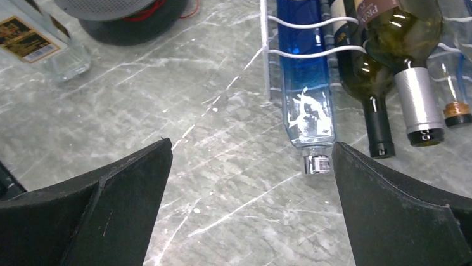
Relative to the brown label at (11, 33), the gripper is on the right.
The horizontal direction the wine bottle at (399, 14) must move in the image to reach the brown label is left.
